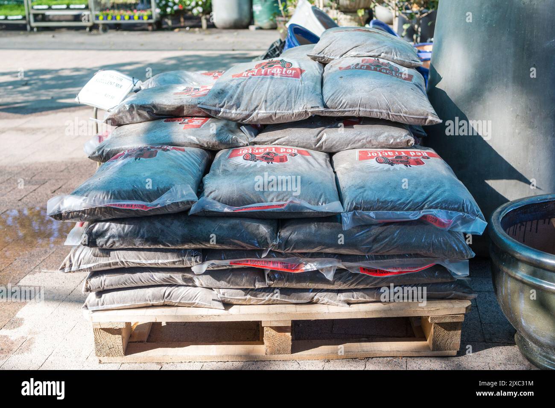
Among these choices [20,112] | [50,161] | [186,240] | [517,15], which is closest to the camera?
[186,240]

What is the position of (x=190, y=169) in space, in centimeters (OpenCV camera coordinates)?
(-49, -20, 314)

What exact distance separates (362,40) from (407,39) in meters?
4.64

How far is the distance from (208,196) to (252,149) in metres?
0.59

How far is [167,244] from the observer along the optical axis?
9.25ft

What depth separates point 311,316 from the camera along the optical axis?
2975mm

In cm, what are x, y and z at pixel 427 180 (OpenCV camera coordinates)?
(81, -13, 299)

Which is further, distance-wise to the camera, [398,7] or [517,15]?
[398,7]

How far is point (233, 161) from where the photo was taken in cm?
320

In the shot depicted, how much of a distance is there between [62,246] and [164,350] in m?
1.71

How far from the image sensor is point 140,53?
11523mm

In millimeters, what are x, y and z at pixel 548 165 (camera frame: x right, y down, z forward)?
(1813, -255, 3695)

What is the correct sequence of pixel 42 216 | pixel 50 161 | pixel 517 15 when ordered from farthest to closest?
pixel 50 161 > pixel 42 216 > pixel 517 15

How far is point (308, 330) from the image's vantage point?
3.40m

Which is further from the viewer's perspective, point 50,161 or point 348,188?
point 50,161

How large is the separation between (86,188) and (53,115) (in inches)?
210

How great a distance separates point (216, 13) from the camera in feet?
45.1

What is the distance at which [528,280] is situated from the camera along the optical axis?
2.64 meters

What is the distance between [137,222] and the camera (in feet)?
9.35

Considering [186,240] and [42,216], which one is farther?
[42,216]

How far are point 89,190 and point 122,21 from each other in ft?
41.3

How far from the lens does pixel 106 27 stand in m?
14.6
